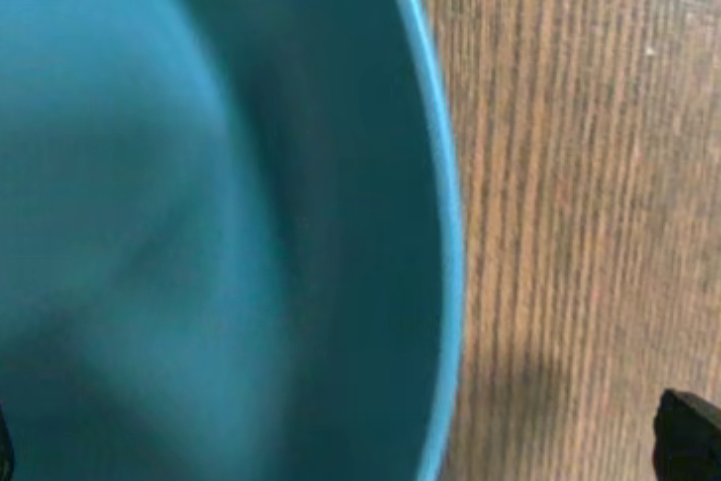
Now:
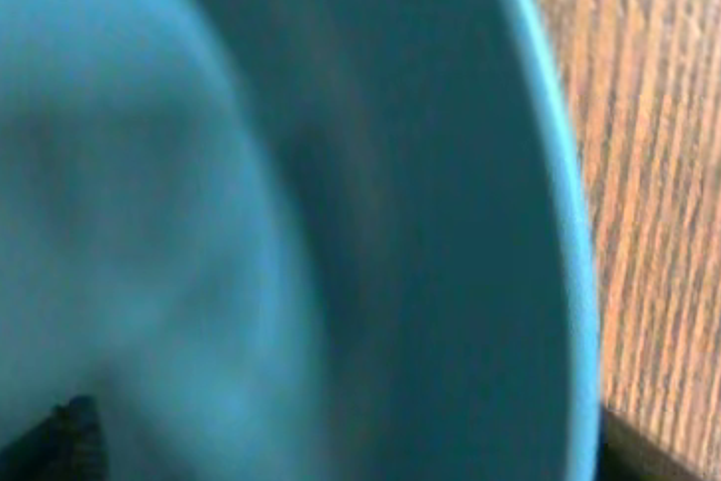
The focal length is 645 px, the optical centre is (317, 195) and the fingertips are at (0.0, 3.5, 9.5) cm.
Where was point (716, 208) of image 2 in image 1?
[610, 123]
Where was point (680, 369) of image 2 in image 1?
[588, 265]
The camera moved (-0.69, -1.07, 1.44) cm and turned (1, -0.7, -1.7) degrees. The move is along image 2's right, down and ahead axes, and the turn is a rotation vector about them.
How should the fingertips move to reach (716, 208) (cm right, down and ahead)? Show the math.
In image 1: (610, 123)
Lens distortion: small
Without the rotation = (610, 123) rotated by (-1, 0.7, 1.7) degrees = (621, 143)
Parallax in x = 621 - 716 = -95 px
Pixels from centre = 621 - 317 = 304 px
Depth = (focal length · move right - pixels from centre · move ahead) / parallax = (645 · (-0.69) - 304 · 1.44) / (-95) = (-445.05 - 437.76) / (-95) = -882.81 / (-95) = 9.3 cm
Right of the camera = (x - centre x) · depth / focal length = (716 - 317) · 9.3 / 645 = 5.8 cm
Down from the camera = (y - centre y) · depth / focal length = (208 - 195) · 9.3 / 645 = 0.2 cm
From the fingertips = (right, down, depth) - fingertips = (5.8, 0.2, 9.3) - (0.0, 3.5, 9.5) = (5.8, -3.3, -0.2) cm
Between the fingers? no
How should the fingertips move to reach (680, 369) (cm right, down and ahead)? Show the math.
In image 1: (588, 265)
Lens distortion: small
Without the rotation = (588, 265) rotated by (-1, 0.7, 1.7) degrees = (596, 285)
Parallax in x = 596 - 680 = -84 px
Pixels from centre = 596 - 317 = 279 px
Depth = (focal length · move right - pixels from centre · move ahead) / parallax = (645 · (-0.69) - 279 · 1.44) / (-84) = (-445.05 - 401.76) / (-84) = -846.81 / (-84) = 10.1 cm
Right of the camera = (x - centre x) · depth / focal length = (680 - 317) · 10.1 / 645 = 5.7 cm
Down from the camera = (y - centre y) · depth / focal length = (369 - 195) · 10.1 / 645 = 2.7 cm
From the fingertips = (right, down, depth) - fingertips = (5.7, 2.7, 10.1) - (0.0, 3.5, 9.5) = (5.7, -0.8, 0.6) cm
Between the fingers? no
